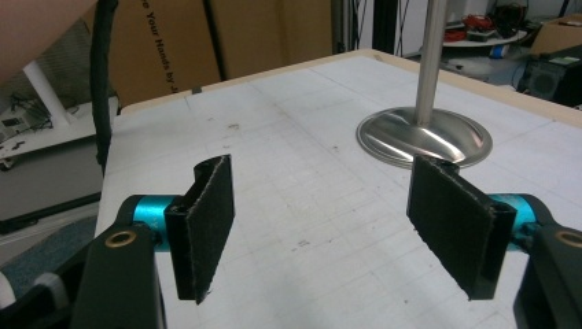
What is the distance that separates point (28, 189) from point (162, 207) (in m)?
2.14

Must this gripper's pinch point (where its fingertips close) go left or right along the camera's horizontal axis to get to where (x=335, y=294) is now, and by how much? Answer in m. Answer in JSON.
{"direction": "right", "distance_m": 0.021}

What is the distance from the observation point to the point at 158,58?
1.58 m

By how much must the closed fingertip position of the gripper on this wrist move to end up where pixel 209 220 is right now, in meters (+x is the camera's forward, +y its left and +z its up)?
(-0.031, 0.031, -0.009)

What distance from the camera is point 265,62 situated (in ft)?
6.22

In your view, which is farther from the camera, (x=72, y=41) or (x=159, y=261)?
(x=72, y=41)

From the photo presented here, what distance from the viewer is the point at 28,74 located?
6.493 ft

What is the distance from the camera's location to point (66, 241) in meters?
0.37

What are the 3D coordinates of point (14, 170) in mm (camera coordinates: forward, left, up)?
(1875, 1747, -42)

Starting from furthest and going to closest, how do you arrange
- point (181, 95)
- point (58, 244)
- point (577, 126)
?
point (181, 95), point (58, 244), point (577, 126)

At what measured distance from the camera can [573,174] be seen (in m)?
0.27

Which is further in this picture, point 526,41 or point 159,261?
point 526,41

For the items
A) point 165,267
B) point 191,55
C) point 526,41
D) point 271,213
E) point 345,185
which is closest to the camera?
point 165,267

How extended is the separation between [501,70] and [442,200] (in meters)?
2.99

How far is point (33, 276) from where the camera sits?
328 mm

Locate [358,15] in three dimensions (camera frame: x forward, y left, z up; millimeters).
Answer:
(1395, -321, 697)

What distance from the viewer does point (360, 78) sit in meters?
0.53

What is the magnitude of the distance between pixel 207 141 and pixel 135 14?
4.635 ft

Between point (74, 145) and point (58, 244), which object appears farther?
point (74, 145)

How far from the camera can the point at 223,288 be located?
0.690 ft

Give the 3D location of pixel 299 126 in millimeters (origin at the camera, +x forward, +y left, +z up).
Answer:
(404, -13, 50)

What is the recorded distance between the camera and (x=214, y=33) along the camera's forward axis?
5.571 ft

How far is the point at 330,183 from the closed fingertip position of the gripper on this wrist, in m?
0.19

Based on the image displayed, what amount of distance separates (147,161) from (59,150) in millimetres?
2205

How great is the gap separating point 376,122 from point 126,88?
1578mm

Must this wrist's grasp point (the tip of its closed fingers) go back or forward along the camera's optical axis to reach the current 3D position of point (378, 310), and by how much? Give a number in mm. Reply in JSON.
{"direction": "forward", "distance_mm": 73}

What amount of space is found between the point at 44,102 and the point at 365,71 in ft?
7.93
